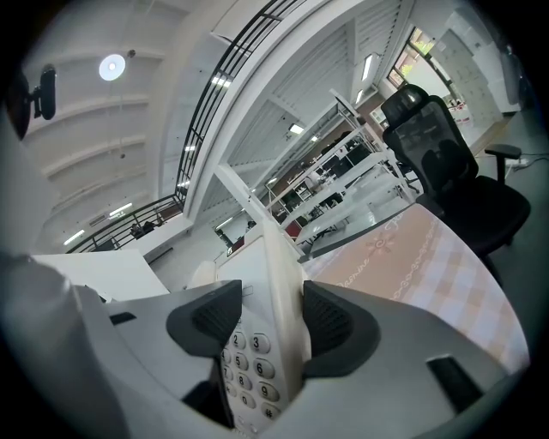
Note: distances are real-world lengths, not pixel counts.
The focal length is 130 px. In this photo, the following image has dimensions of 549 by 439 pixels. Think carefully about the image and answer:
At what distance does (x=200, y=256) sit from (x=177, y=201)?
7.138 ft

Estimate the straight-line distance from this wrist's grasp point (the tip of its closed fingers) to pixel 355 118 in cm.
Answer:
175.6

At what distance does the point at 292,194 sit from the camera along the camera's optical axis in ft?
23.00

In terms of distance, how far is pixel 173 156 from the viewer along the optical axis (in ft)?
15.20

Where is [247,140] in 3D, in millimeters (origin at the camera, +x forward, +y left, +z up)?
(2579, 561, 1729)

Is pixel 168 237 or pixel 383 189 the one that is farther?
pixel 168 237

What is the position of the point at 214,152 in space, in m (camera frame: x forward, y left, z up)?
(2.079, 1.050, 1.198)

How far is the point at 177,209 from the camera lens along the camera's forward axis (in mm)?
3869

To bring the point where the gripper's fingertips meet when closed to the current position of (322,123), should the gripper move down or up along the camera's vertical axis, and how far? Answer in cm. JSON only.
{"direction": "up", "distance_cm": 143.0}

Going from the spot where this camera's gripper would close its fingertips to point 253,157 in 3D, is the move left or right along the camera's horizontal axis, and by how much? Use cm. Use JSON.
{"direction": "left", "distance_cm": 56.0}

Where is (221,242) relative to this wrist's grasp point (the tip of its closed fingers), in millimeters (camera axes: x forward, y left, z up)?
(5047, 2132, -954)

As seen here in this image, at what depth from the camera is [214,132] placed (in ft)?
5.85

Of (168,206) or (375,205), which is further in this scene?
(168,206)

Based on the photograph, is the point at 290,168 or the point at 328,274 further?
the point at 290,168

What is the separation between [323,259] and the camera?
1.813ft

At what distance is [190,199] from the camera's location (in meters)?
3.05

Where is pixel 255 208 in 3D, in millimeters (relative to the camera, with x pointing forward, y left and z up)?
(2249, 311, 166)

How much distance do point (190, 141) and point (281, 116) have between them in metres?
2.33

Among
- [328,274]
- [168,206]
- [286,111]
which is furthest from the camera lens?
[168,206]

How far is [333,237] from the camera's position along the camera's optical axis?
2300mm

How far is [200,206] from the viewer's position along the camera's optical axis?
312.8cm

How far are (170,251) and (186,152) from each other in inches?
132.62

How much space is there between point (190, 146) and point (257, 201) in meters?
2.28

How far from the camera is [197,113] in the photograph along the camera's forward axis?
2080 millimetres

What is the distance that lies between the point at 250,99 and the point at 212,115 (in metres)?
1.23

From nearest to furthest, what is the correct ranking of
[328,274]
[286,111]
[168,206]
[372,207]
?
1. [328,274]
2. [372,207]
3. [286,111]
4. [168,206]

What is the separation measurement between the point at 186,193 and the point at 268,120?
10.902ft
